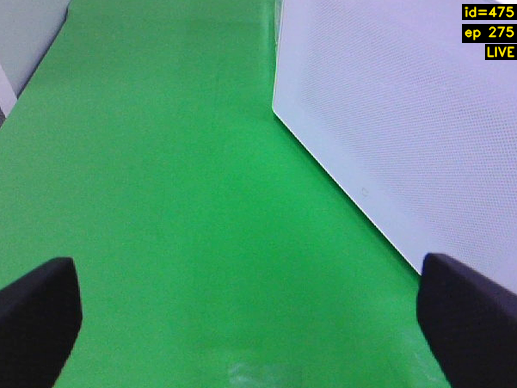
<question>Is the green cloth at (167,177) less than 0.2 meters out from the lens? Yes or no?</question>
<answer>No.</answer>
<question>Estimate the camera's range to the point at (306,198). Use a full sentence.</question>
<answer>The distance between the lens and the point at (306,198) is 0.356 meters.</answer>
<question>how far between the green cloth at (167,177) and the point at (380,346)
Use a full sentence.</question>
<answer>From the green cloth at (167,177) to the point at (380,346) it is 0.179 meters.</answer>
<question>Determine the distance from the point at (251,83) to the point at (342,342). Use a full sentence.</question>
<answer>The point at (251,83) and the point at (342,342) are 0.249 meters apart.</answer>
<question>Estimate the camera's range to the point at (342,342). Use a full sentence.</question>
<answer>The point at (342,342) appears at a camera distance of 0.282 meters.</answer>
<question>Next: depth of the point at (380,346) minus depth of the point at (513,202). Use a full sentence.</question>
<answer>Depth-wise, the point at (380,346) exceeds the point at (513,202) by 0.043 meters.</answer>
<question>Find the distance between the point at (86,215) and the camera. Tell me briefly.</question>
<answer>The point at (86,215) is at a depth of 0.334 meters.</answer>
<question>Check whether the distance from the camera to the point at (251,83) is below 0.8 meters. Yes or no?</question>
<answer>Yes.</answer>
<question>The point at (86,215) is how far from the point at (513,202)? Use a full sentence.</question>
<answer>The segment joining the point at (513,202) and the point at (86,215) has a length of 0.245 meters.</answer>
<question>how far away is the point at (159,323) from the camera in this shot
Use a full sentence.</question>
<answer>Measured from the camera, the point at (159,323) is 0.284 meters away.</answer>
